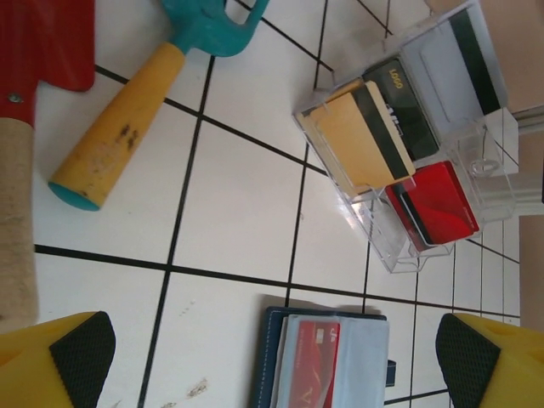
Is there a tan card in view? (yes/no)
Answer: Yes.
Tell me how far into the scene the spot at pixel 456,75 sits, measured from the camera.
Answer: 26.4cm.
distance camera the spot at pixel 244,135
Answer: 24.4cm.
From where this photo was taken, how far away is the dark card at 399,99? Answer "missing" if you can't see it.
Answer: 25.7cm.
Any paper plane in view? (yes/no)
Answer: No.
